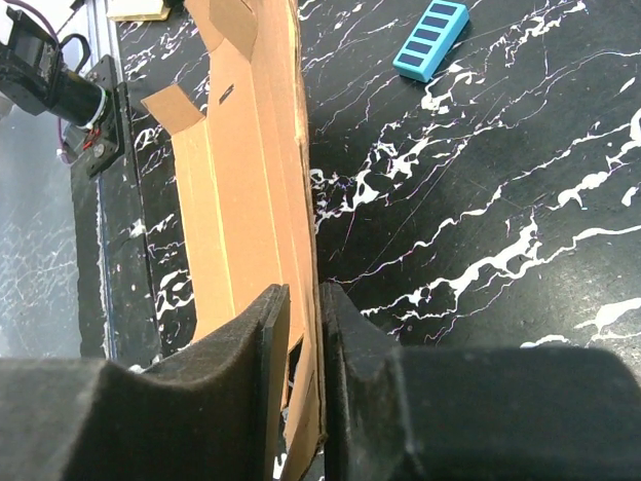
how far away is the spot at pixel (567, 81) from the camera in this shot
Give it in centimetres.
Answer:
25.3cm.
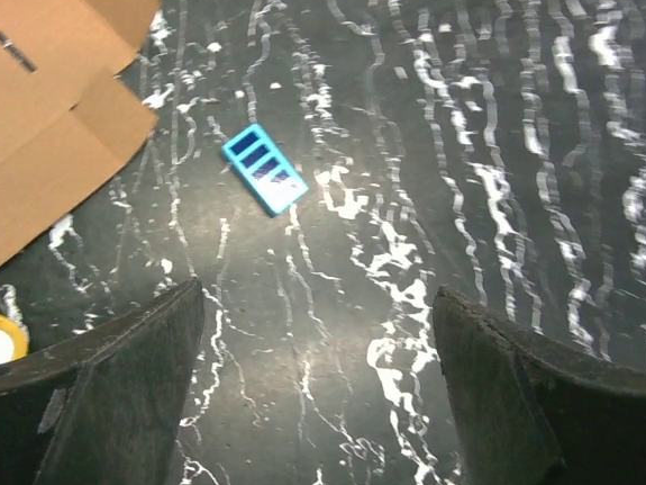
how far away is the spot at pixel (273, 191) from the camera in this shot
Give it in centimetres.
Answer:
29.7cm.
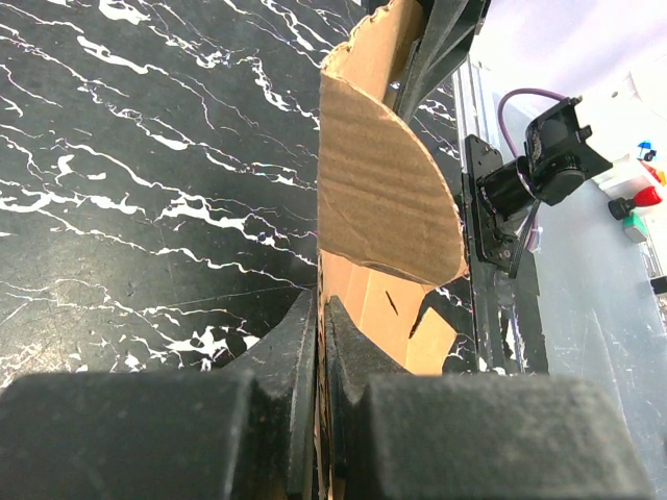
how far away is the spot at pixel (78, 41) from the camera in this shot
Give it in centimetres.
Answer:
31.1cm.
